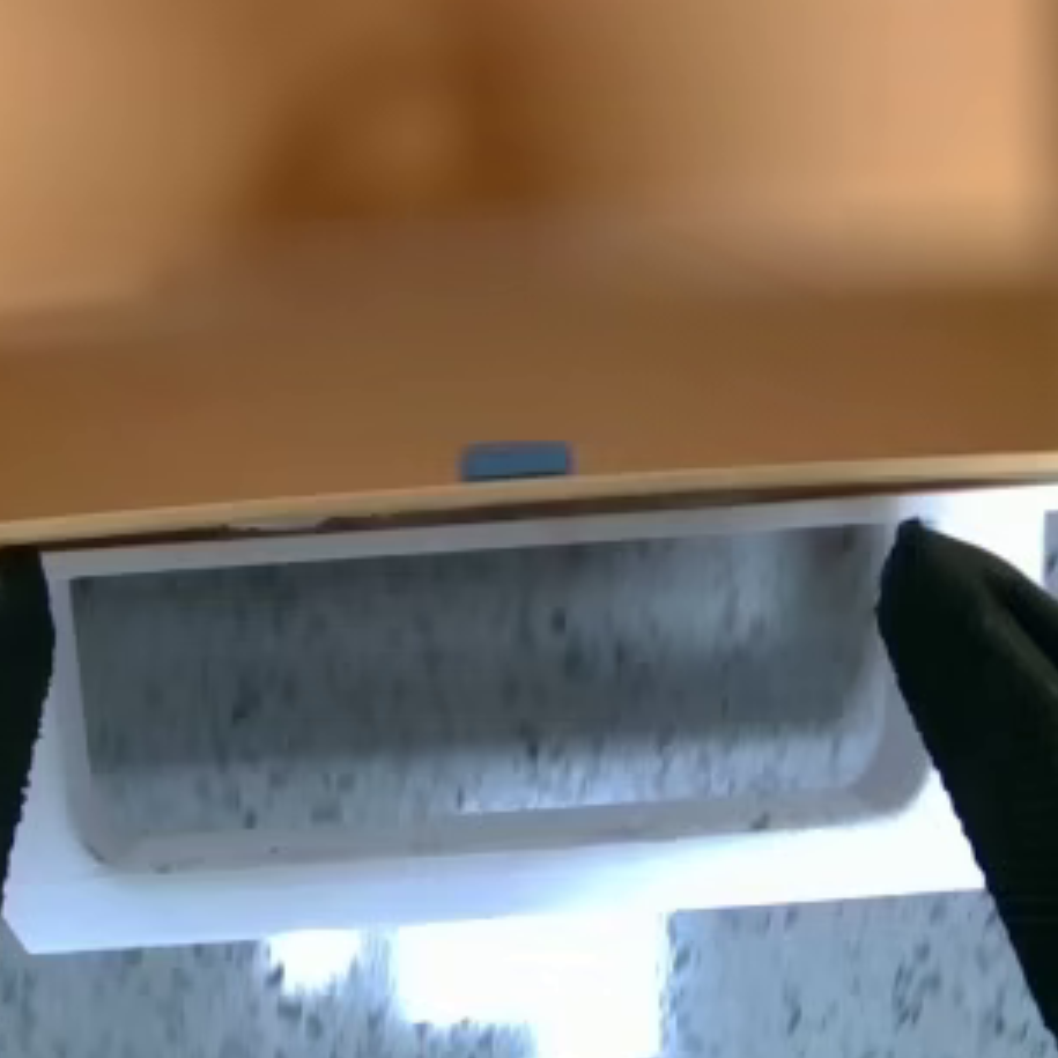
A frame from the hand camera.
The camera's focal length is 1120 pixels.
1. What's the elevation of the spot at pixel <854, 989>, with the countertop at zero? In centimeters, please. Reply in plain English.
Relative to the countertop, the height of the spot at pixel <854, 989> is 0.0 centimetres.
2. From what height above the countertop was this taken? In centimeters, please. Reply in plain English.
The lens's height over the countertop is 18.8 centimetres.
